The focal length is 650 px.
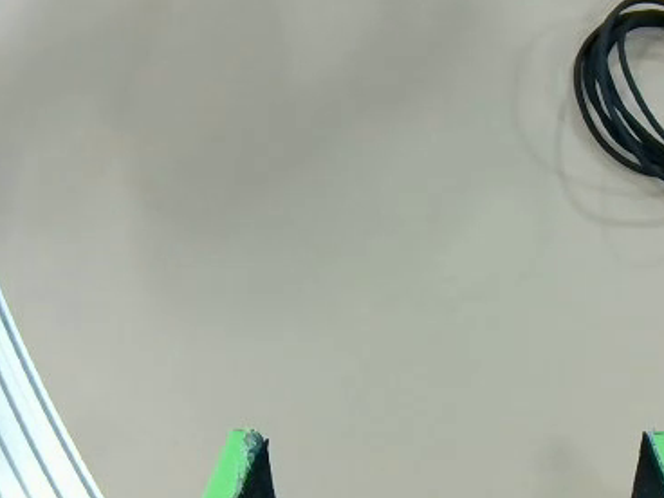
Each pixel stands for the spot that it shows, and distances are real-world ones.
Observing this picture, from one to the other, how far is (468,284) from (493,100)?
12.1 centimetres

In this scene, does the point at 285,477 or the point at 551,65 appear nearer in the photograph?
the point at 285,477

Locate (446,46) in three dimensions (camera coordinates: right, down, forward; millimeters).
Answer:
(72, -134, 410)

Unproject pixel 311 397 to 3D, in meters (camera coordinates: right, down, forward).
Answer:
(-0.013, 0.082, 0.358)

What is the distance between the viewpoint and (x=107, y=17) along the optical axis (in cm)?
45.1

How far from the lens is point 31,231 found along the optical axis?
0.409 metres

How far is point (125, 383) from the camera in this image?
0.373 m

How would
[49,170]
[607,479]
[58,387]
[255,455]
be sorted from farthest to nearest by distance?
[49,170] → [58,387] → [607,479] → [255,455]

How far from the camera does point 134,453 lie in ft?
1.185

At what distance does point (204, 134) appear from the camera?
0.412 meters

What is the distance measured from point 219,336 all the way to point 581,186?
0.233 metres

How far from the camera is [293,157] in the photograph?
0.400 m

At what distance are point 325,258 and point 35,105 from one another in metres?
0.248

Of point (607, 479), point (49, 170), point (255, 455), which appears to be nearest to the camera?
point (255, 455)

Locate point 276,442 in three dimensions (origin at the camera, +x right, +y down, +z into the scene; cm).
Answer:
(-3.2, 10.7, 35.4)

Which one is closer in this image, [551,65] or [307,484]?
[307,484]

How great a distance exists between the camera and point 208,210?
39.7 cm

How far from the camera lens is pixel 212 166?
15.93 inches

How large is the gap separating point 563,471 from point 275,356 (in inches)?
6.89

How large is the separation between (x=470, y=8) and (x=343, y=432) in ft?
0.939

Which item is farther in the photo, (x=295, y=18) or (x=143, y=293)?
(x=295, y=18)

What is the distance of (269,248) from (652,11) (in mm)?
298

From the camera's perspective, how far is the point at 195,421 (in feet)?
1.188
